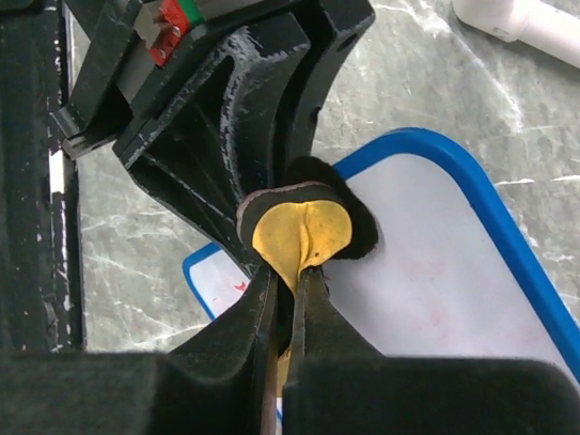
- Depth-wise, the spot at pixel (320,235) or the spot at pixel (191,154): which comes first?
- The spot at pixel (320,235)
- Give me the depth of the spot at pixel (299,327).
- Approximately 3.6 in
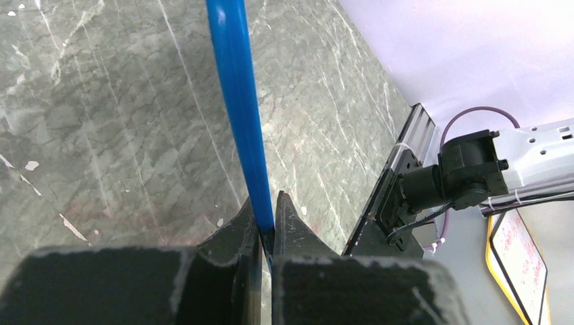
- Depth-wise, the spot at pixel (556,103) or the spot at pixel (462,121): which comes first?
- The spot at pixel (556,103)
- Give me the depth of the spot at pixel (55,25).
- Approximately 9.3 in
